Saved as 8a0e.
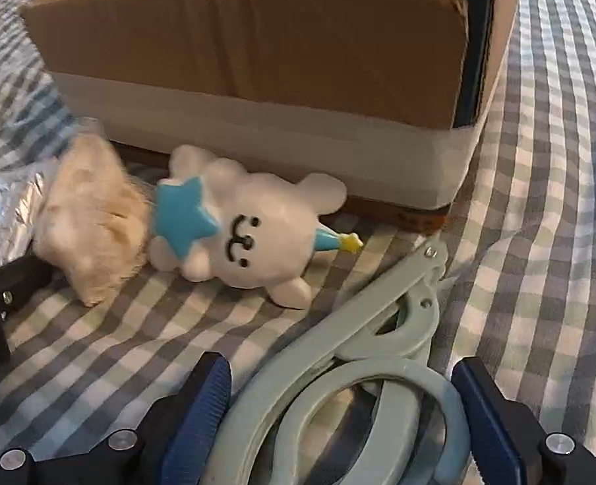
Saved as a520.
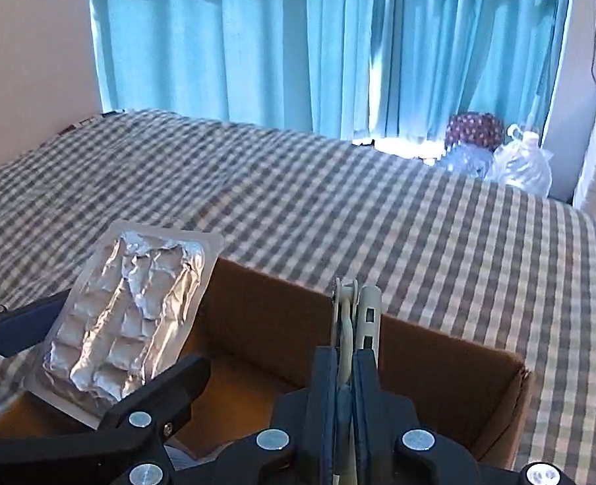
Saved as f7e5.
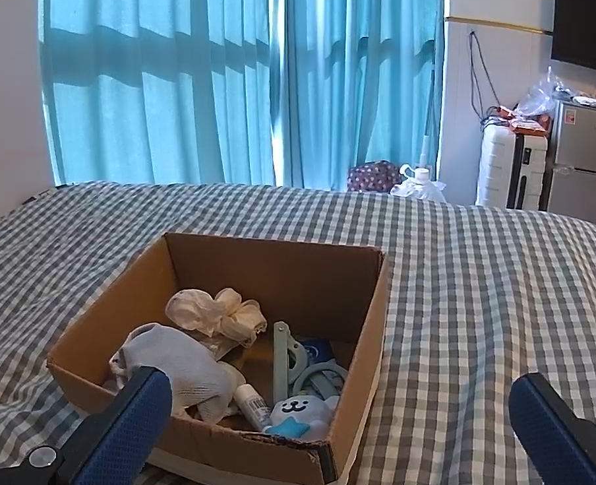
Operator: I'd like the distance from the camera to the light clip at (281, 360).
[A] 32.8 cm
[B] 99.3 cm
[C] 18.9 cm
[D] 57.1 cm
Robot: A
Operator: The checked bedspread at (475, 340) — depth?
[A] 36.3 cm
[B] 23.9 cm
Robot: A
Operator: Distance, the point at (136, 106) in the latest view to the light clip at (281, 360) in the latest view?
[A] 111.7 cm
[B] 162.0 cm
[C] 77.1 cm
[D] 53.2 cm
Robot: A
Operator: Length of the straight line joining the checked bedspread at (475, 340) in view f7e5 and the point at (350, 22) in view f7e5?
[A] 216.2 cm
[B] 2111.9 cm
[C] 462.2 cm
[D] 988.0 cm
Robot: A
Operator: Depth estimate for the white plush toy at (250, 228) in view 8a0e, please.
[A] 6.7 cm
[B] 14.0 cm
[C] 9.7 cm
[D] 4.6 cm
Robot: B
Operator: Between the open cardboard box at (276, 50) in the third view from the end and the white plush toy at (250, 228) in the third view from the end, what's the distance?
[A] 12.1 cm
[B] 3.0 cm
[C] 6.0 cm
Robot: C
